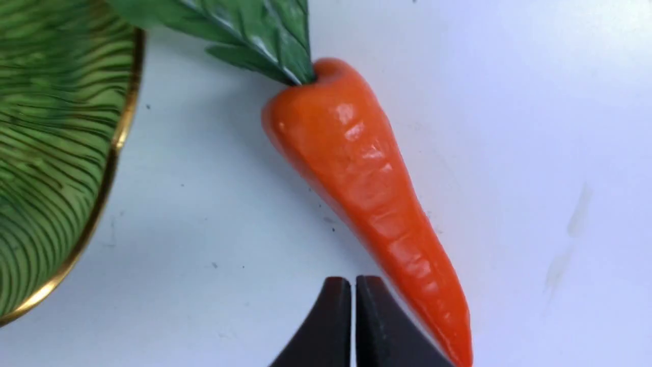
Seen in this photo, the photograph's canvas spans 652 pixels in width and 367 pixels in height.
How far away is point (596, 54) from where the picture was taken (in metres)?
0.19

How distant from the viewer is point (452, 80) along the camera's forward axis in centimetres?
18.6

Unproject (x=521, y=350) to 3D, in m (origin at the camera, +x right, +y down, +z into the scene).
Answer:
(0.090, 0.077, 0.225)

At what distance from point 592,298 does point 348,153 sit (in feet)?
0.49

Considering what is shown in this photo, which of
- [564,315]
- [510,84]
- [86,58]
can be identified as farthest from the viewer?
[564,315]

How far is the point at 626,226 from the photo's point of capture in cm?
21.0

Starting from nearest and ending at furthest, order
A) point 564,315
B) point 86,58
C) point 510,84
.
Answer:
point 86,58
point 510,84
point 564,315

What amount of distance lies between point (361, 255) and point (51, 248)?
12.4 centimetres

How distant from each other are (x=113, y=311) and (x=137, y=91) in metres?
0.10

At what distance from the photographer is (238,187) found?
0.630 feet

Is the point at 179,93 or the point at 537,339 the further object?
the point at 537,339

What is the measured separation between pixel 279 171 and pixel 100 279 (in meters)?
0.09

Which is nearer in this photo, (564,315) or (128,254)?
(128,254)

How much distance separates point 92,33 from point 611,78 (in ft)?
0.66

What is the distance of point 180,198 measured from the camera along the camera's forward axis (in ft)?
0.63

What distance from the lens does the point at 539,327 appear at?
8.75 inches

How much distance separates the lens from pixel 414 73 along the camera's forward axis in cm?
18.4

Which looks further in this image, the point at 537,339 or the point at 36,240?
the point at 537,339

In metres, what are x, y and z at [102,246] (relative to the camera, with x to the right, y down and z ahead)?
(-0.098, 0.023, 0.195)

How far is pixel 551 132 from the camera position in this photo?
19.5 cm

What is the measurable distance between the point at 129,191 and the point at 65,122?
0.04 meters

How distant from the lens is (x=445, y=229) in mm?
204

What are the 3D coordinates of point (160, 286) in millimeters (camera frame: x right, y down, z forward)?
(-77, 41, 202)
